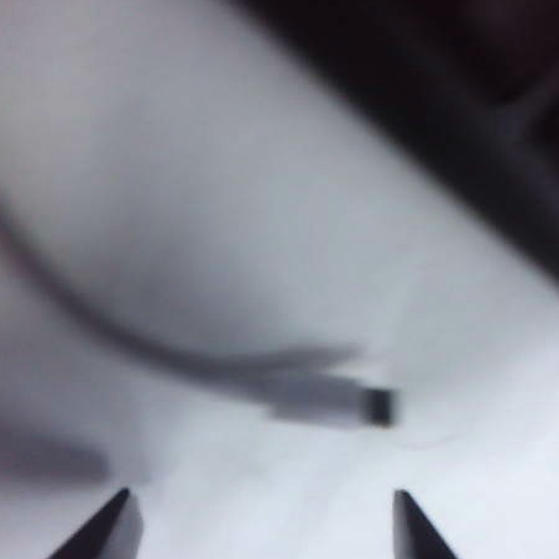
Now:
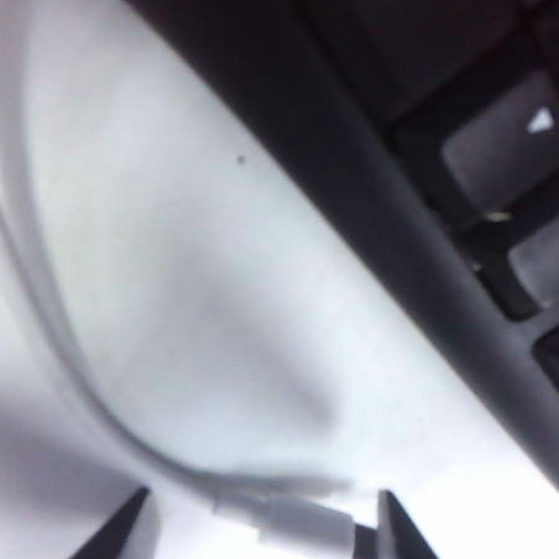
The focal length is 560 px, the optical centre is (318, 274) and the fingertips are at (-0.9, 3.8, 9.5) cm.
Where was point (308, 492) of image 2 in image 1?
[319, 364]
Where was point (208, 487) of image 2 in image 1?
[206, 373]
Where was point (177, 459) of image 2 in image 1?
[166, 345]
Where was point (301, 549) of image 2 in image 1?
[310, 421]
